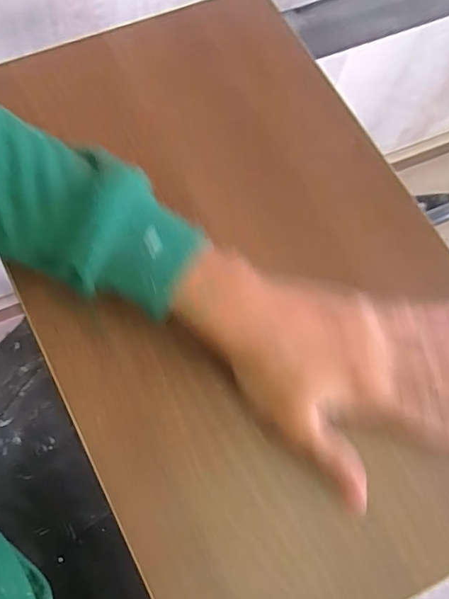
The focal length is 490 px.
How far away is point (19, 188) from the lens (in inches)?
11.19

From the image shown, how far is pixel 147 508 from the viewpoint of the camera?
0.931ft

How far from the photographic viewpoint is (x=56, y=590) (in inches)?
18.84

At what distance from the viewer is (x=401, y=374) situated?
321mm

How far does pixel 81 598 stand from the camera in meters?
0.467

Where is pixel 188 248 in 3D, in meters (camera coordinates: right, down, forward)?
(-0.024, -0.025, 0.301)

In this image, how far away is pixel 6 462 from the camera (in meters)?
0.510

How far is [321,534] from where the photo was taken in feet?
0.924

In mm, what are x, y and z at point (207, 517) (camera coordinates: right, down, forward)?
(-12, 138, 283)

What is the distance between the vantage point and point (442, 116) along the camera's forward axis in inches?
45.20

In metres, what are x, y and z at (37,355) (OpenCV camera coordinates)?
(-0.227, 0.073, 0.567)

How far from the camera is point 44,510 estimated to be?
0.500 metres
